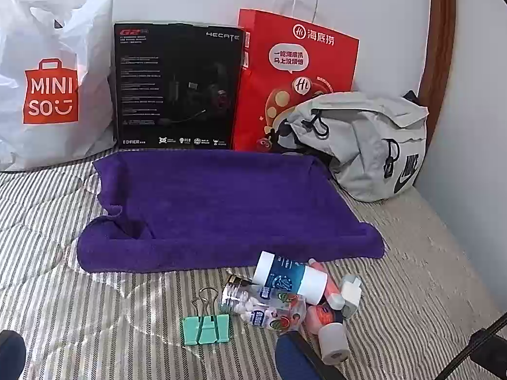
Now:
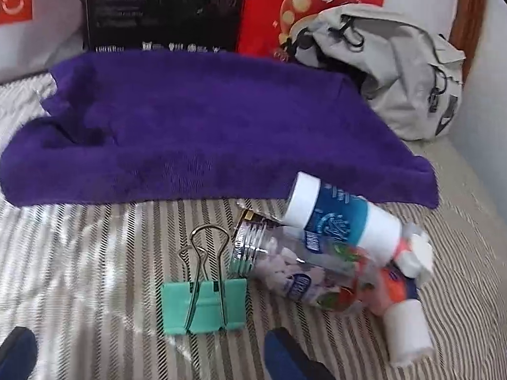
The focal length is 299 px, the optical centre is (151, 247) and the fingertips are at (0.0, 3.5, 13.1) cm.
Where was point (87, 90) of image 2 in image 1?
[122, 187]
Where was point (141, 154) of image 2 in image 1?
[169, 244]
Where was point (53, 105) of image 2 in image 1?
[109, 206]
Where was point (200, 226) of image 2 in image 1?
[204, 287]
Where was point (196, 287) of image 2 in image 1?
[202, 319]
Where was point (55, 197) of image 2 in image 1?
[115, 268]
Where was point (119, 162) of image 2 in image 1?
[155, 249]
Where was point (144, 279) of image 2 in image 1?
[172, 316]
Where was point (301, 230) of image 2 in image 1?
[262, 286]
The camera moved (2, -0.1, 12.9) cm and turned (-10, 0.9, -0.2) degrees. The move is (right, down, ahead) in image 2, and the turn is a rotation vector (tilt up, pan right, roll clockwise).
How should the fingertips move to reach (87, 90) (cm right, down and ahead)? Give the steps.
In image 1: (122, 187)
Lens distortion: too large to triangulate
Depth ≈ 25.6 cm
Right of the camera ≈ -6.2 cm
Down from the camera ≈ -15.3 cm
Offset = (right, down, depth) − fingertips = (-6.2, -15.3, 25.6) − (0.0, 3.5, 13.1) = (-6.2, -18.8, 12.5) cm
Between the fingers? no
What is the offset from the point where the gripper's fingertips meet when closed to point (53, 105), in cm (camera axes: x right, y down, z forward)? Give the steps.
In image 1: (109, 206)
Lens distortion: too large to triangulate
Depth ≈ 20.1 cm
Right of the camera ≈ -7.5 cm
Down from the camera ≈ -10.8 cm
Offset = (right, down, depth) − fingertips = (-7.5, -10.8, 20.1) − (0.0, 3.5, 13.1) = (-7.5, -14.3, 7.0) cm
Between the fingers? no
